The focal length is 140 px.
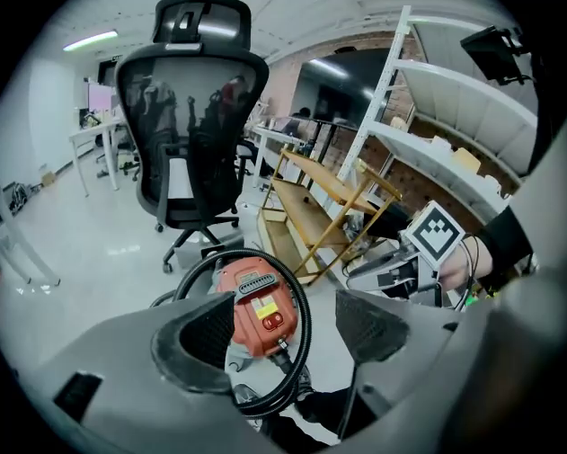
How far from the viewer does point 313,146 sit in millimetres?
1151

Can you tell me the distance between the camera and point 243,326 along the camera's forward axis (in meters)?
0.291

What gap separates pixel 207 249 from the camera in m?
0.444

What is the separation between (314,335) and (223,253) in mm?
705

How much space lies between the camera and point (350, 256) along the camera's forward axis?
0.866 m

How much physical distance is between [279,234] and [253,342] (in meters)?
0.920

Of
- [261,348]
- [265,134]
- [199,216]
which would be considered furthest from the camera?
[265,134]

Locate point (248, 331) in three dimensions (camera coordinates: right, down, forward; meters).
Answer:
(-0.089, 0.261, 0.286)

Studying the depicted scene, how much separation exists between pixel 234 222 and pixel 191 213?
57.8 cm

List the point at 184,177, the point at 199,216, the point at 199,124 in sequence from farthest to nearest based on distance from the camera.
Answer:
the point at 199,216, the point at 184,177, the point at 199,124

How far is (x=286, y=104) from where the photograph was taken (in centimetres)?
191.0

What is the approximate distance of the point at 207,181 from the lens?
508 millimetres

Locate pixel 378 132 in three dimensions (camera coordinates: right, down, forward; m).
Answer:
(0.484, -0.483, 0.518)

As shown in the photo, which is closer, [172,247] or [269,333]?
[269,333]

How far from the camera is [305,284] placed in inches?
35.71

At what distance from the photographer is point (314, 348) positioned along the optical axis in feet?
1.967

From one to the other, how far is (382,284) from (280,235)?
1005mm

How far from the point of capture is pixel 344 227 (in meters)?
0.932

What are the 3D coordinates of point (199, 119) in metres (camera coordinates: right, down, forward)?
(-0.279, -0.354, 0.333)

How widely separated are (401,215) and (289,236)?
2.823ft

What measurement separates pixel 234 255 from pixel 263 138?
4.923 feet

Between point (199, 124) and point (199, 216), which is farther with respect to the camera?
point (199, 216)

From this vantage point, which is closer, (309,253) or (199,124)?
(199,124)
